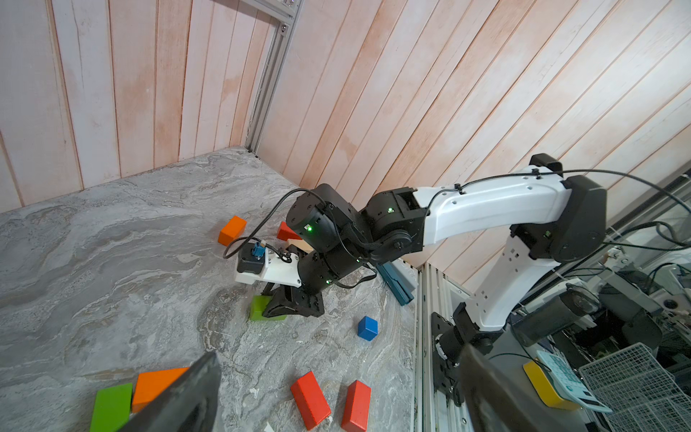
Operator: is the green brick seen at [113, 398] left of the jaws
Answer yes or no.
Robot: yes
Operator: Estimate the sideways and vertical offset of the red brick seen at [308, 395] from the gripper's line of sight. Roughly is fine.
Robot: left by 0.04 meters / down by 0.28 meters
Operator: by how far is the green brick seen at [113, 398] above or below the gripper axis in the wrist cam image
Roughly is fine.
Robot: down by 0.18 meters
Operator: How far does the hand need to go straight ahead to be even with the red brick seen at [308, 395]? Roughly is fine.
Robot: approximately 0.14 meters
